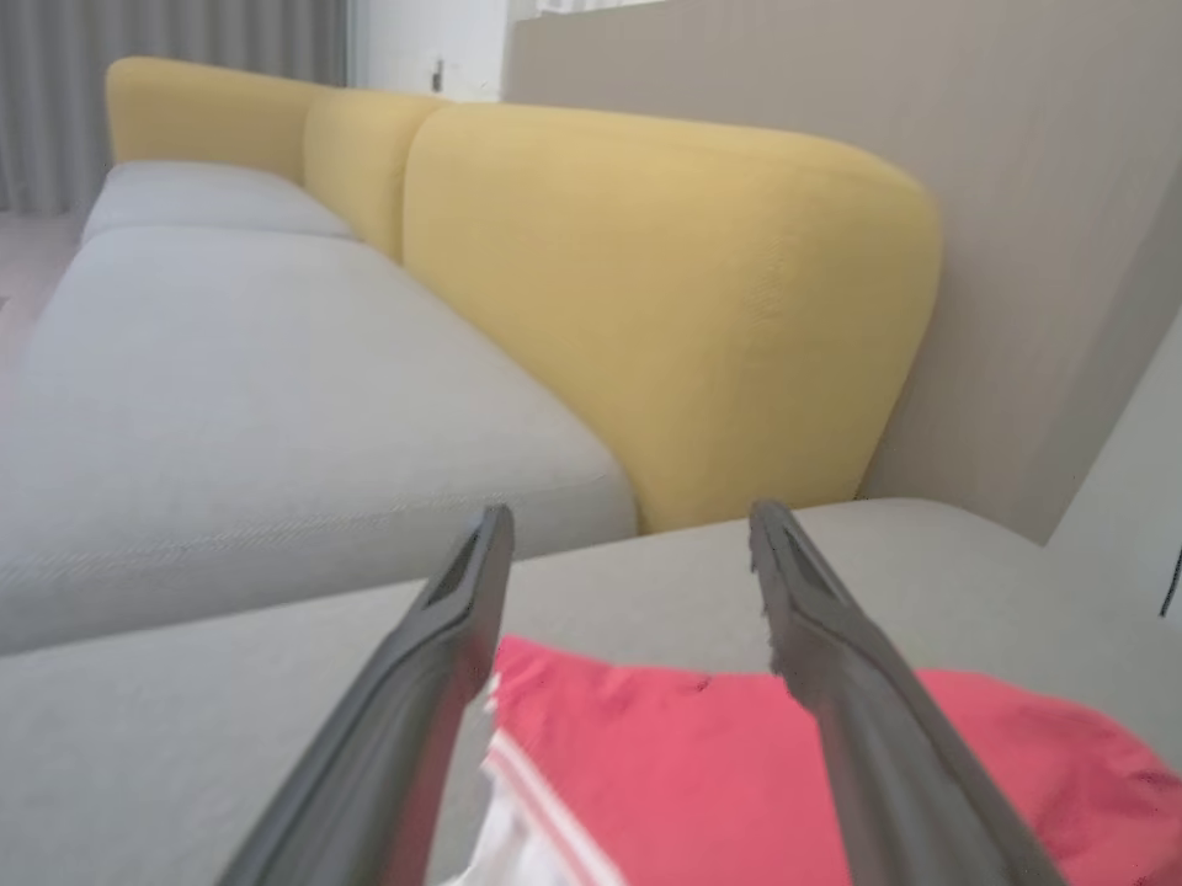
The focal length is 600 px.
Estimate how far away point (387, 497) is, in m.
0.49
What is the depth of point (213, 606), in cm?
41.6
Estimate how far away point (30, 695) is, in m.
0.25
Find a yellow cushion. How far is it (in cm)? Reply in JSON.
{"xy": [688, 262], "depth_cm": 59.9}
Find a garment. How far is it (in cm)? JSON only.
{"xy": [655, 770], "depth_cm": 24.8}
